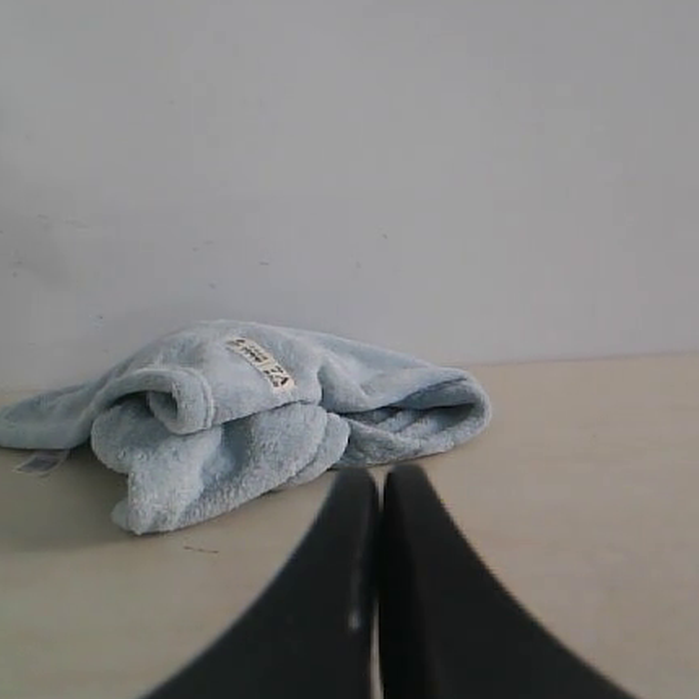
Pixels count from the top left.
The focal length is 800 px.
(1) Is the end effector offset to the left relative to the towel seen at (231, 412)? Return JSON.
Solution: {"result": false}
(2) Looking at this photo, which direction (right or left) should the gripper shift to avoid the small white label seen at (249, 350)? Return JSON.
Solution: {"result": "right"}
(3) Would a 200 mm advance along the gripper axis leave the fingertips short of the level of the towel seen at (231, 412)? Return JSON.
Solution: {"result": true}
